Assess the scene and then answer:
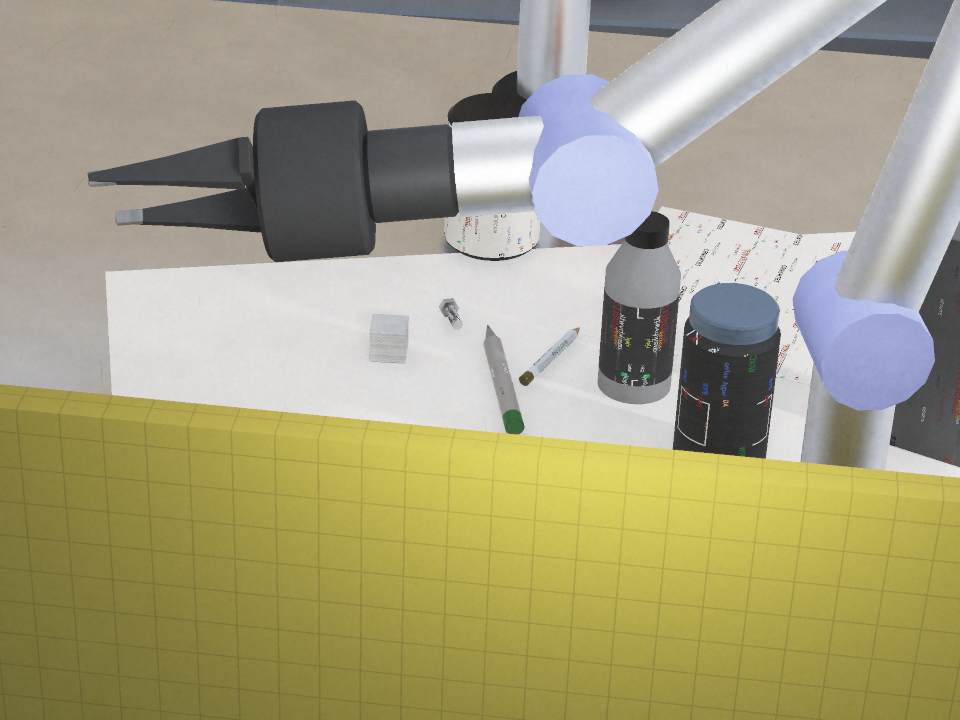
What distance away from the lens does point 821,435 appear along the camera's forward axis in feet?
4.54

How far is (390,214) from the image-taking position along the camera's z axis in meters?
1.24

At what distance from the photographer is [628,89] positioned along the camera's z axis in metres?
1.22

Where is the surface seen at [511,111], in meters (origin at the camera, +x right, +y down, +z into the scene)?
(0.024, -0.187, 1.731)

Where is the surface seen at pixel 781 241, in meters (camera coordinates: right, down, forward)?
(0.236, -0.093, 1.801)

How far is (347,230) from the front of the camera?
122.5 centimetres

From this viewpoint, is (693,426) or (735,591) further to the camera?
(693,426)

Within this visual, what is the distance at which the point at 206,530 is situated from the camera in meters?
1.13

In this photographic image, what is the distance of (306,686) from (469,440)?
0.567ft

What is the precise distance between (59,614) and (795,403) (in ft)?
2.05

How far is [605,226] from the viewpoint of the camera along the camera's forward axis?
1231 mm

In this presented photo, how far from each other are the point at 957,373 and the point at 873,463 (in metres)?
0.15

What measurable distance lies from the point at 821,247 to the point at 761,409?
339mm

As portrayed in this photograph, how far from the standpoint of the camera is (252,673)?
117.3 centimetres

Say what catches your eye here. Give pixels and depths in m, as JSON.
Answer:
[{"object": "marker", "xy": [503, 383], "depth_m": 1.593}, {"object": "pencil", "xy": [548, 357], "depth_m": 1.634}]

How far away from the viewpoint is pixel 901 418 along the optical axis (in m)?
1.55

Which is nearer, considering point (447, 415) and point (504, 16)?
point (447, 415)

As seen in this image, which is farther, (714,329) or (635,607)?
(714,329)
